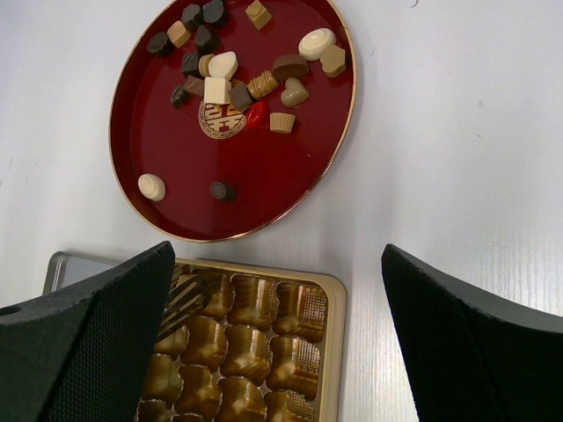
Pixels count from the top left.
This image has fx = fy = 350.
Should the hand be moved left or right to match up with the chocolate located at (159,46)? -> Hmm, left.
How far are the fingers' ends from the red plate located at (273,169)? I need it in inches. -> 8.3 inches from the fingertips.
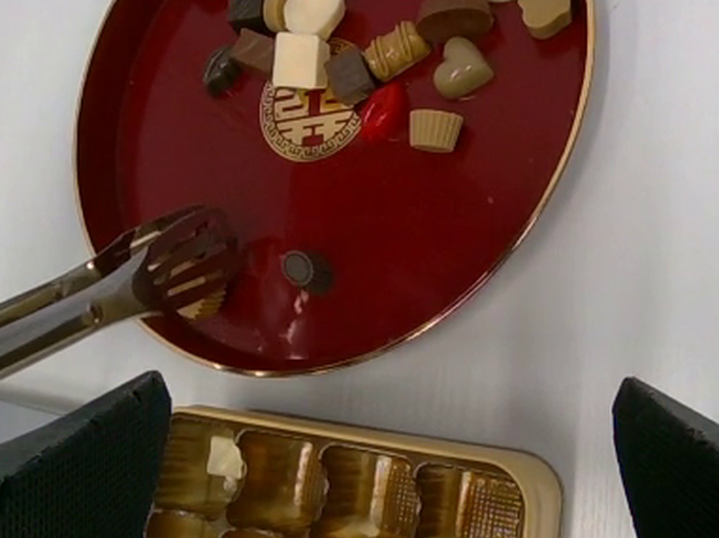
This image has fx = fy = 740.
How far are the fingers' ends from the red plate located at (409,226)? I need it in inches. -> 8.6 inches from the fingertips.
